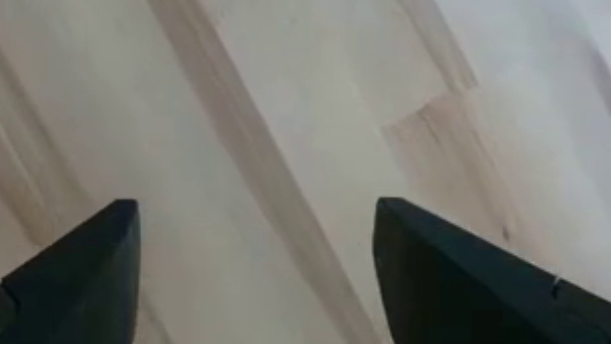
<question>Give the depth of the surface at (35, 69) relative to the camera. Give it in inches. Digits only.</question>
<answer>9</answer>
<question>what is distance of the surface at (392, 67) to the camera
Give it in inches. Digits only.</question>
<answer>11</answer>
<question>From the camera, how far is the surface at (497, 41) in inches? Digits only.</question>
<answer>12</answer>
